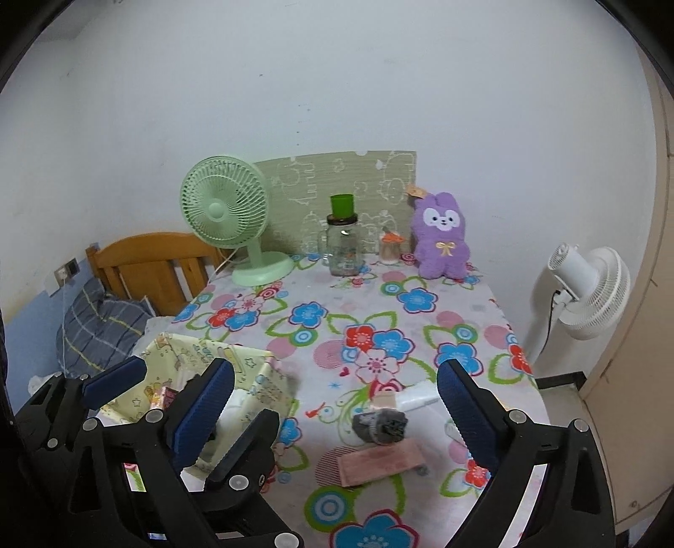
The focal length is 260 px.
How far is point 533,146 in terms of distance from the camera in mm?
477

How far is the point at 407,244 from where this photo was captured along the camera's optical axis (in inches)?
27.70

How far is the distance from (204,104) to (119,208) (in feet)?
1.961

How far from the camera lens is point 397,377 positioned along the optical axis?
352mm

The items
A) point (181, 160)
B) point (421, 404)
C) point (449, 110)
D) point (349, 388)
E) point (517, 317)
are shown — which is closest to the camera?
point (421, 404)

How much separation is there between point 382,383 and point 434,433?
106 millimetres

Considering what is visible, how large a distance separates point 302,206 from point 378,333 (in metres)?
0.434

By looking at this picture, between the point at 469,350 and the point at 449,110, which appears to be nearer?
the point at 469,350

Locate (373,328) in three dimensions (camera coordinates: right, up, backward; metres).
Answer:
(0.068, -0.069, -0.449)

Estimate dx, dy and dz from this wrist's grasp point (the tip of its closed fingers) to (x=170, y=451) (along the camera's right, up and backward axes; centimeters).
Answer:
(-5.1, -1.3, 7.4)

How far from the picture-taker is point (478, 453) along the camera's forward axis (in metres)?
0.067

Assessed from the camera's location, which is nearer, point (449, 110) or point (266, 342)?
point (266, 342)

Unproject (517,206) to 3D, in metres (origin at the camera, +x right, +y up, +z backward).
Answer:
(0.521, 0.234, -0.577)

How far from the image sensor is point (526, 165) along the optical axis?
0.510 meters

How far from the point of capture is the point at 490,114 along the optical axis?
0.467 meters

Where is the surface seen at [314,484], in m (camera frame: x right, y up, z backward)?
(-0.023, -0.215, -0.226)

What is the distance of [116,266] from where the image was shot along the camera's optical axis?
3.001ft

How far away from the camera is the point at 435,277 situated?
1.879ft

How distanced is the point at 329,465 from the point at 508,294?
0.768 metres

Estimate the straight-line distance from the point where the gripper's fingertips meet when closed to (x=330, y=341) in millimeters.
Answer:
308

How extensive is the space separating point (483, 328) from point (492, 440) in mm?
414

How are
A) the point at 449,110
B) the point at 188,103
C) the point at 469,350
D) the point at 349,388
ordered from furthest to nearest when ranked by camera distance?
the point at 188,103 → the point at 449,110 → the point at 469,350 → the point at 349,388

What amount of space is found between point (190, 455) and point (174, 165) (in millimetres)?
895

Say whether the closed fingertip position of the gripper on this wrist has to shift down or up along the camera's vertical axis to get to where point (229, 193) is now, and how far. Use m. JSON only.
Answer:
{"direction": "up", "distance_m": 0.227}

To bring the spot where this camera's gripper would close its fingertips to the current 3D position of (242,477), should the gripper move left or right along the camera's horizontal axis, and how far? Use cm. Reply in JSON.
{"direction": "left", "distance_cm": 3.0}

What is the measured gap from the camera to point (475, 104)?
0.464 m

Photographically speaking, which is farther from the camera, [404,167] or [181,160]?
[181,160]
